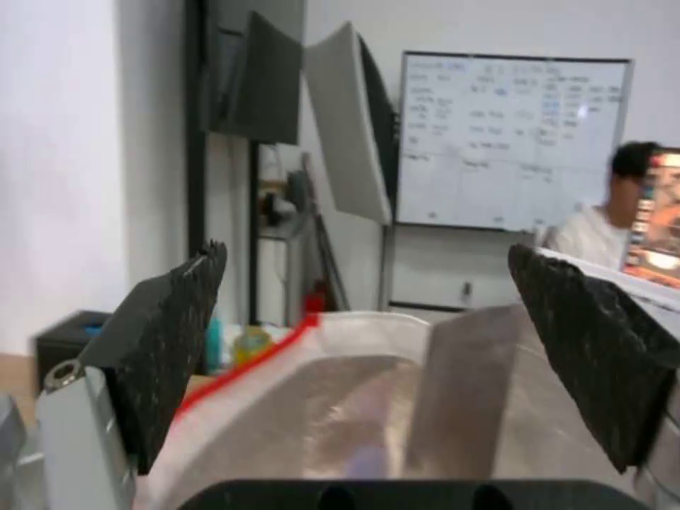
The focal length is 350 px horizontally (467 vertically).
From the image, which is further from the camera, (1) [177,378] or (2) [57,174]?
(2) [57,174]

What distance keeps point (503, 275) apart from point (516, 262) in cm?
306.9

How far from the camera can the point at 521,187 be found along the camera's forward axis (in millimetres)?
2639

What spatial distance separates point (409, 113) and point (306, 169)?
85.2 centimetres

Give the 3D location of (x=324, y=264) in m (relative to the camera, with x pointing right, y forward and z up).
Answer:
(-0.138, 2.888, -0.075)

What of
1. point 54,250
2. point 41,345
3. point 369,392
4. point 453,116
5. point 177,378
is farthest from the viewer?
point 453,116

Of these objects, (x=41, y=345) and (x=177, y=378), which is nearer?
(x=177, y=378)

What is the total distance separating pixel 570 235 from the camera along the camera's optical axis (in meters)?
1.67

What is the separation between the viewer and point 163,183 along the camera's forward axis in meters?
0.85

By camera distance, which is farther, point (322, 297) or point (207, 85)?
point (322, 297)

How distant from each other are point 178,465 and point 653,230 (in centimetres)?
134.3

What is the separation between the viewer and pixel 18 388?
26.46 inches

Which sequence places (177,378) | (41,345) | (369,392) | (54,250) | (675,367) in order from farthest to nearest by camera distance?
1. (54,250)
2. (41,345)
3. (369,392)
4. (177,378)
5. (675,367)

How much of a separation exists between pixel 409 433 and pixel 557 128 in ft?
9.38

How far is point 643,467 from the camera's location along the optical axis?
7.5 cm

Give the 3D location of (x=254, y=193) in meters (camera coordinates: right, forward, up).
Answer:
(-0.349, 1.382, 0.180)

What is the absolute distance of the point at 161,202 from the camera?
33.61 inches

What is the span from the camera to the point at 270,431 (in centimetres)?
26.0

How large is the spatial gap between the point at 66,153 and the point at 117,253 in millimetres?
182

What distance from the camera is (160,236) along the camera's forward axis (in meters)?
0.86

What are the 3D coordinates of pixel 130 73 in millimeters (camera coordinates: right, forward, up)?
(-442, 713, 282)

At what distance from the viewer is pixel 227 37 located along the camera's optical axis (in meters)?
0.74

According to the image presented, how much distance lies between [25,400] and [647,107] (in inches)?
146.08
